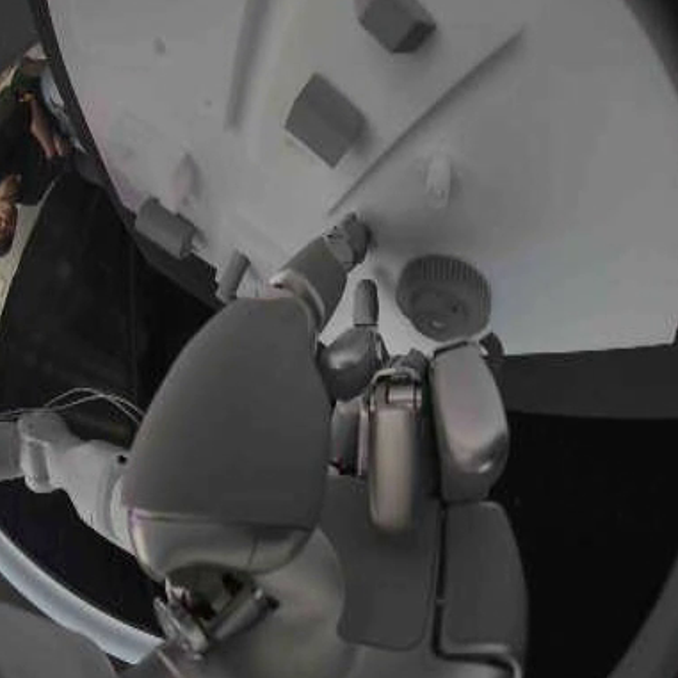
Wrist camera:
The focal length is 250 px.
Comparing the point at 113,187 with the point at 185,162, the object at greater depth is the point at 113,187.
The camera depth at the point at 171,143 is 4 inches.
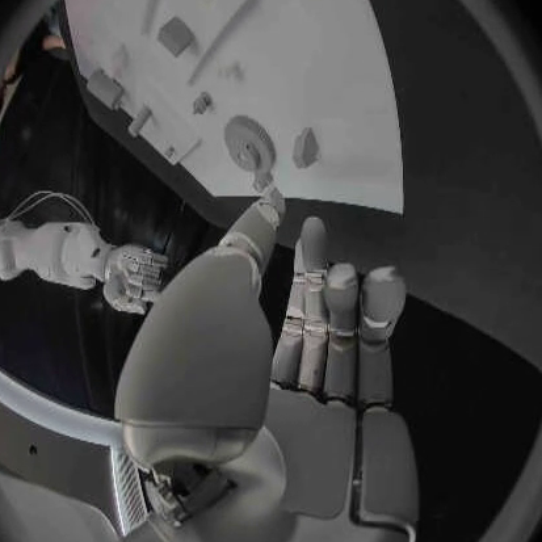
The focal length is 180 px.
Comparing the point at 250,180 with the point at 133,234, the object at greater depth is the point at 133,234.
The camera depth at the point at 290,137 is 6 inches.
